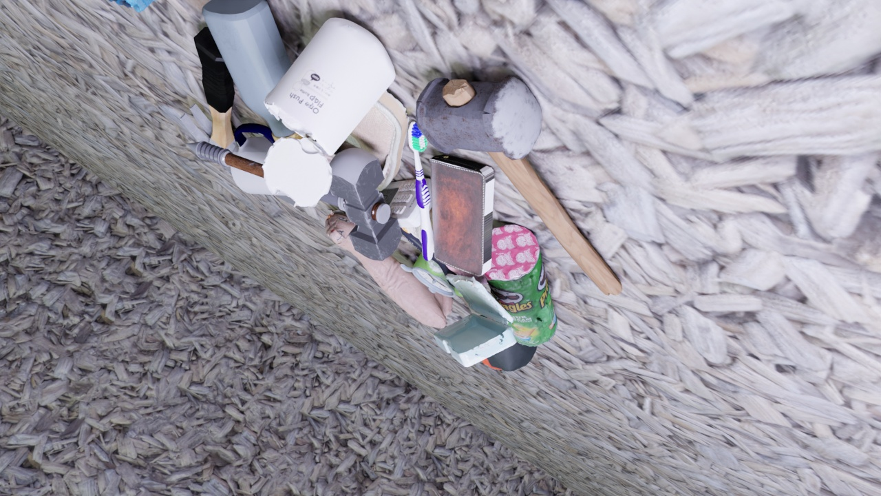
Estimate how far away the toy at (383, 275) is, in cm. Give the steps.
Edges: (324, 224), (447, 319)
Physical size across the view: about 26.2 cm
Size in the image = sqrt((447 - 324)^2 + (319 - 224)^2) = 155 px
Focal length: about 630 px
Distance from the camera = focal length * physical size / size in the image = 630 * 26.2 / 155 = 106.5 cm
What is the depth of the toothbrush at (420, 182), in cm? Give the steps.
Edges: (414, 121), (431, 261)
Physical size across the view: about 15.5 cm
Size in the image = sqrt((431 - 414)^2 + (261 - 121)^2) = 141 px
Distance from the camera = focal length * physical size / size in the image = 630 * 15.5 / 141 = 69.3 cm
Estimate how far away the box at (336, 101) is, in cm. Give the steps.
Edges: (367, 29), (272, 192)
Physical size across the view: about 17.0 cm
Size in the image = sqrt((367 - 272)^2 + (192 - 29)^2) = 189 px
Distance from the camera = focal length * physical size / size in the image = 630 * 17.0 / 189 = 56.7 cm
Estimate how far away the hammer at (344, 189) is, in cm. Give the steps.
Edges: (191, 143), (393, 252)
Physical size across the view: about 27.8 cm
Size in the image = sqrt((393 - 191)^2 + (252 - 143)^2) = 230 px
Distance from the camera = focal length * physical size / size in the image = 630 * 27.8 / 230 = 76.1 cm
